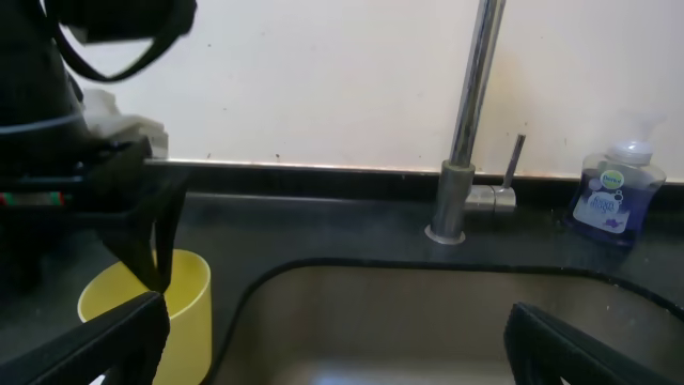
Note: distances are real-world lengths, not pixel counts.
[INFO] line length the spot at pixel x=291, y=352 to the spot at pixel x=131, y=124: 9 inches
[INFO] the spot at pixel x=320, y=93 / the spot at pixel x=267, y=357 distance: 12 inches
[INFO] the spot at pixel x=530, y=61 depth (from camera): 17 inches
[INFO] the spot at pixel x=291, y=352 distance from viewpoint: 13 inches
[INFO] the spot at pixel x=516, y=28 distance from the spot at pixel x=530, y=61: 2 inches
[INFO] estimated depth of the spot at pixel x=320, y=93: 18 inches
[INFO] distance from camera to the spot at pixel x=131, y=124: 10 inches
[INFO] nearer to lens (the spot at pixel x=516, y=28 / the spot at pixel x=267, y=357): the spot at pixel x=267, y=357
